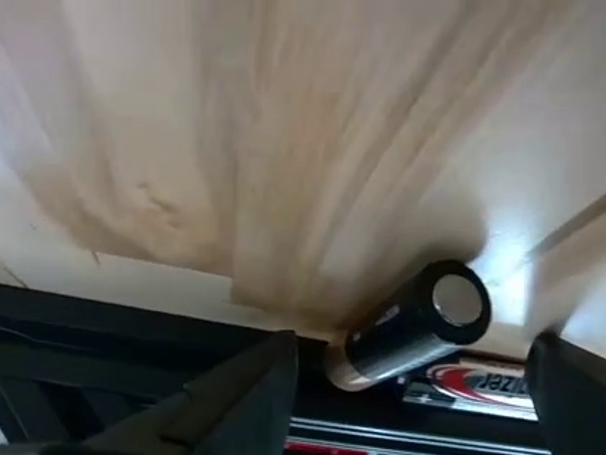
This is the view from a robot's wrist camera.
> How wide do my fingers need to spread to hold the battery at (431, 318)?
About 1.3 cm across.
